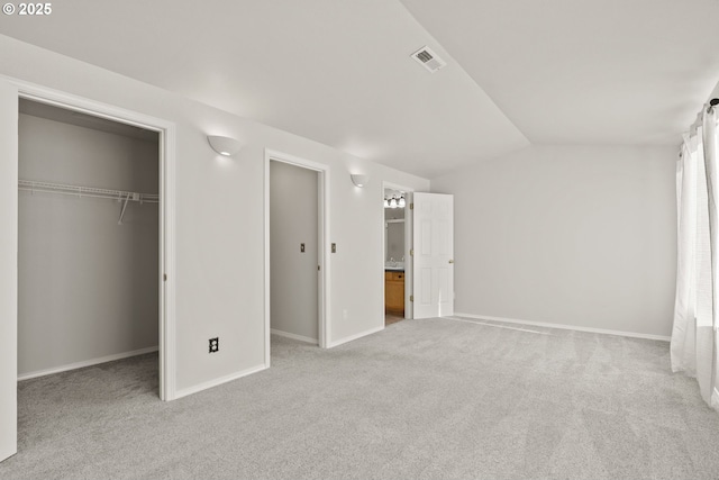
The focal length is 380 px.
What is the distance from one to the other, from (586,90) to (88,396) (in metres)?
4.88

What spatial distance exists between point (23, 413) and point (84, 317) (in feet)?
4.28

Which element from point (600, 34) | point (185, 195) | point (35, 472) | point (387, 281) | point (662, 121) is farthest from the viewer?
point (387, 281)

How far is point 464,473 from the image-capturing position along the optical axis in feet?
6.50

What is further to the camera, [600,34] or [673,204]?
[673,204]

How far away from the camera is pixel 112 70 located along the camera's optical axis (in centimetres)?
257

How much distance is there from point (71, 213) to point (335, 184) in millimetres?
2683

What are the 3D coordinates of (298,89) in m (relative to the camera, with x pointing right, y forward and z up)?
(-0.52, 3.21, 1.27)

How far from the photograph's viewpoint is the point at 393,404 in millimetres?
2820

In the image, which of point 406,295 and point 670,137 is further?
point 406,295

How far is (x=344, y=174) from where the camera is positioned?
4664 mm

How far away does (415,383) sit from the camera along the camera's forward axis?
127 inches

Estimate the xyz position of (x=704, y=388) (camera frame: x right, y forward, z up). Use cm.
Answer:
(256, 283, -110)

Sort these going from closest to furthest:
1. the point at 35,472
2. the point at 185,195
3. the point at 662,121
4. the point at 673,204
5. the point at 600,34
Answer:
the point at 35,472 < the point at 600,34 < the point at 185,195 < the point at 662,121 < the point at 673,204

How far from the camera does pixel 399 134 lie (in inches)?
177

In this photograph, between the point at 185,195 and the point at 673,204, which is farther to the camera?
the point at 673,204

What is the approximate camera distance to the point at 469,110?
4199 millimetres

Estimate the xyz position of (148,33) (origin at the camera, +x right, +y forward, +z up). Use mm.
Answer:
(-1276, 2312, 1252)

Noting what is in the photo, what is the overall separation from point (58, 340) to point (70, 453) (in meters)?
1.94

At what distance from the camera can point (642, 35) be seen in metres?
2.41

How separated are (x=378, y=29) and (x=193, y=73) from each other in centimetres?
135

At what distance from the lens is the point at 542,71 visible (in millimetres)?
3150

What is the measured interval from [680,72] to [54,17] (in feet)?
13.5
